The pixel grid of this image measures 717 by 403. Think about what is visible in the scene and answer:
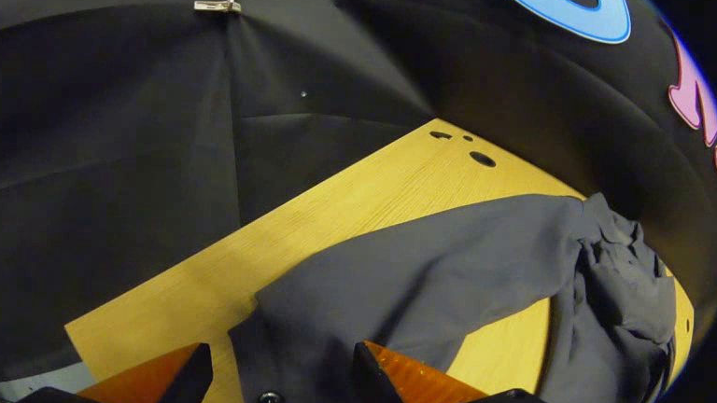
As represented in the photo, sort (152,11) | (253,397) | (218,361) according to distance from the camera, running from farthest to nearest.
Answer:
(152,11), (218,361), (253,397)

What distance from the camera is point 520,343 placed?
0.210 meters

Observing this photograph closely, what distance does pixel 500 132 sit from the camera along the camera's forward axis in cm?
58.2

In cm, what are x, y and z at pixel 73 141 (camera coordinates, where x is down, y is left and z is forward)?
(-13.1, 46.6, 32.2)

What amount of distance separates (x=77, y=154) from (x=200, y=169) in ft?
0.857

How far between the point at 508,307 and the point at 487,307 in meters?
0.027

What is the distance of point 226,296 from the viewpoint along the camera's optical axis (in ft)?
0.633

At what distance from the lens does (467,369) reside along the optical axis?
18.2 centimetres

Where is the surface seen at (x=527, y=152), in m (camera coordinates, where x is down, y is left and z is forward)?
(-0.120, -0.372, 0.564)

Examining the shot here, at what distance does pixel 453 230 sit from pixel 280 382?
0.805ft

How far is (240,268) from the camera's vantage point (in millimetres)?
219

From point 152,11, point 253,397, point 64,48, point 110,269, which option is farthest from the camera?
point 110,269

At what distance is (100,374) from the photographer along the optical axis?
105mm

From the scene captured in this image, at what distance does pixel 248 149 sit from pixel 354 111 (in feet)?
0.828

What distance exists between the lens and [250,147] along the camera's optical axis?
59.1cm

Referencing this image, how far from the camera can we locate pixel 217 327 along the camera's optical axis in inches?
6.66

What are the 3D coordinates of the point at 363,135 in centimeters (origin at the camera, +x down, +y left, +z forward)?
(-17.3, -1.7, 68.4)

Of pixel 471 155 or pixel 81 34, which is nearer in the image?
pixel 81 34

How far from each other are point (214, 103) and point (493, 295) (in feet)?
1.903

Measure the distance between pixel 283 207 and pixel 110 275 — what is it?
531mm

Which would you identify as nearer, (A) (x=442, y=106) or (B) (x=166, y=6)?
(B) (x=166, y=6)

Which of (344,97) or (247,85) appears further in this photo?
(344,97)

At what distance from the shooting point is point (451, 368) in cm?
18.2
